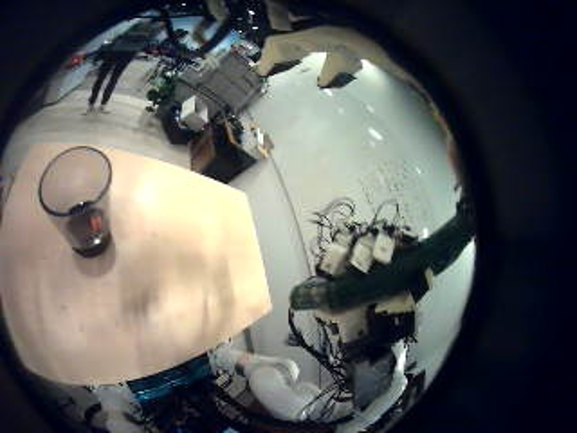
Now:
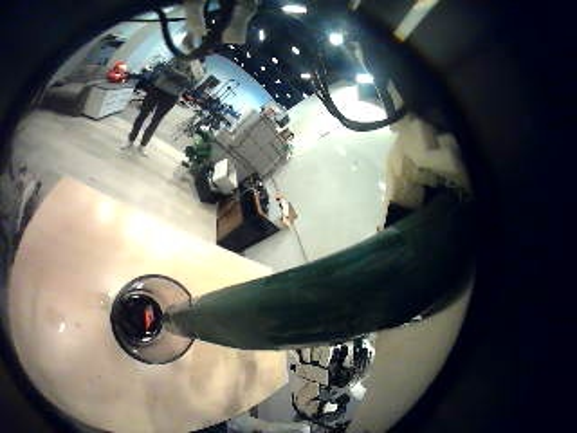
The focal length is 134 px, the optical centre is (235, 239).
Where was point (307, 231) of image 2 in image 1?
[285, 160]
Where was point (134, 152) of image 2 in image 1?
[95, 113]
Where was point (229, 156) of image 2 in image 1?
[198, 93]
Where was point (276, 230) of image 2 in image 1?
[253, 161]
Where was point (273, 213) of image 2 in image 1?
[247, 143]
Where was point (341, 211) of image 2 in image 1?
[321, 139]
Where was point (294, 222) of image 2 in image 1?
[271, 152]
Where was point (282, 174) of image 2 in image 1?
[257, 107]
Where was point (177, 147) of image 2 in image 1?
[140, 96]
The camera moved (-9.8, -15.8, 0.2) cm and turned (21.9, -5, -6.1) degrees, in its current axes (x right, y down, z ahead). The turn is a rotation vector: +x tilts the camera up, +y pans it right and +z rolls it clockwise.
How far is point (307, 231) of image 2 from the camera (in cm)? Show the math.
In image 1: (285, 160)
Lens distortion: too large to triangulate
Depth by eye ≈ 132.1 cm
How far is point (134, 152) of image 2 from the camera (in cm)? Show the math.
In image 1: (95, 113)
Lens distortion: too large to triangulate
Depth by eye ≈ 131.2 cm
